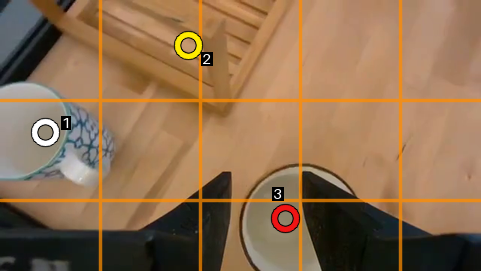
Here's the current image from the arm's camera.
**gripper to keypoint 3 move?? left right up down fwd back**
right 42 mm, then down 136 mm, then forward 147 mm

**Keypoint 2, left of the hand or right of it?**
left

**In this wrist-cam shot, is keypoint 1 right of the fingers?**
nope

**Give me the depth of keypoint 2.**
331 mm

